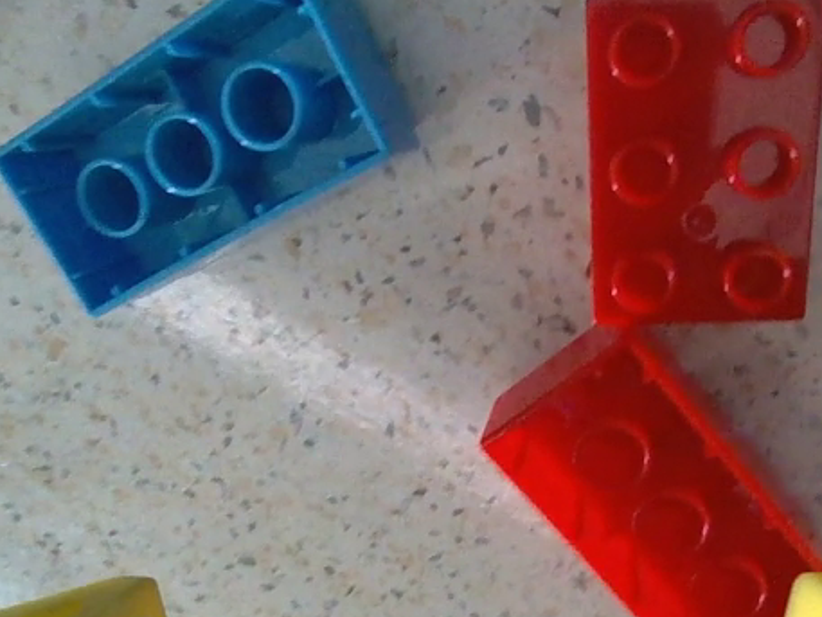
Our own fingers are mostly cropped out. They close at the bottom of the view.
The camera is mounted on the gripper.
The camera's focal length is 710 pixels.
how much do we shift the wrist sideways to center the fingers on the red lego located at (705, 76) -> Should be 1.2 in to the right.
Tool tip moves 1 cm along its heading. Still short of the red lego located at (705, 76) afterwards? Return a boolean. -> true
